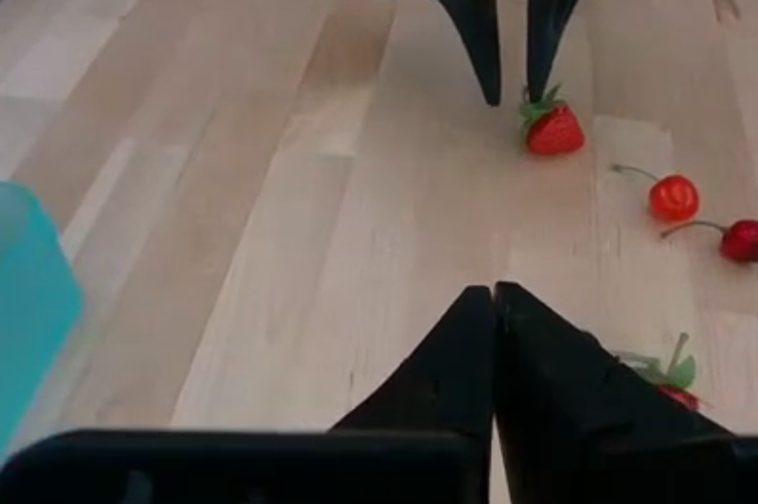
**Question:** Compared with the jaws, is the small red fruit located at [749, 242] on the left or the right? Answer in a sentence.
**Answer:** I'd say right.

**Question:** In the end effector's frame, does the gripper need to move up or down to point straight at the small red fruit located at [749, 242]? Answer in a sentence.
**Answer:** It's down.

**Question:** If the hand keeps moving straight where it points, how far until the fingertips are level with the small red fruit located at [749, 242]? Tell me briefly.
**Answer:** Around 19.5 cm forward.

